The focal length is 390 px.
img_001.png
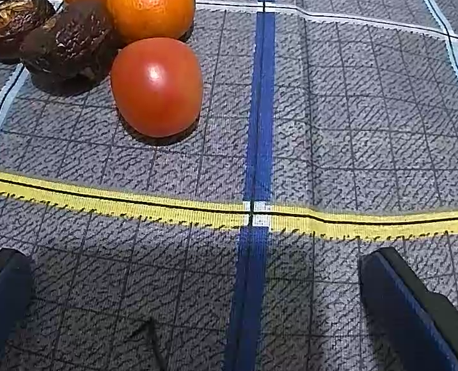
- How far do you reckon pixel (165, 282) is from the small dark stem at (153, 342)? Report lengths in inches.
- 0.7 inches
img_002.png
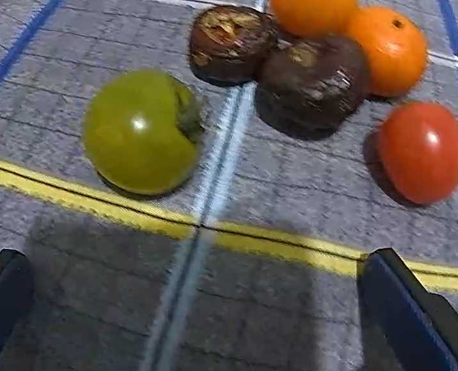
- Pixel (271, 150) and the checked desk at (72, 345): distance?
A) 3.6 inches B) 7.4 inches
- A) 3.6 inches
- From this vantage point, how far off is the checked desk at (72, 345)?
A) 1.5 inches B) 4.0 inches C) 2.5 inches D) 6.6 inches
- B) 4.0 inches
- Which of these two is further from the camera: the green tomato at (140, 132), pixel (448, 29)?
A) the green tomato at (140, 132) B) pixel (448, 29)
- B) pixel (448, 29)
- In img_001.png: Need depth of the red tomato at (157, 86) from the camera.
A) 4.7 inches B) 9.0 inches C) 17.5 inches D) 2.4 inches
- A) 4.7 inches
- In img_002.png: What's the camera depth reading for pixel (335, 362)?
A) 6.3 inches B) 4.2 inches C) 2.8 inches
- B) 4.2 inches
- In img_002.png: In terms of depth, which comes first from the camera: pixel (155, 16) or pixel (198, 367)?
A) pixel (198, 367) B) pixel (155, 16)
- A) pixel (198, 367)
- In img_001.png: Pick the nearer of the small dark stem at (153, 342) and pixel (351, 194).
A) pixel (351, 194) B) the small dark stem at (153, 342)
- B) the small dark stem at (153, 342)
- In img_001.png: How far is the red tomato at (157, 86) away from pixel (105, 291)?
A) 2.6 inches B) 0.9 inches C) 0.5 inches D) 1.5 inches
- A) 2.6 inches
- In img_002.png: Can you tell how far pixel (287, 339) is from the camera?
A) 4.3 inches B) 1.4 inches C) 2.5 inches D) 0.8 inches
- A) 4.3 inches
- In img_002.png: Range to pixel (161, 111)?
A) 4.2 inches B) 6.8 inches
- A) 4.2 inches
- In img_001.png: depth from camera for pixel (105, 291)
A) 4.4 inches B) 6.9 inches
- A) 4.4 inches
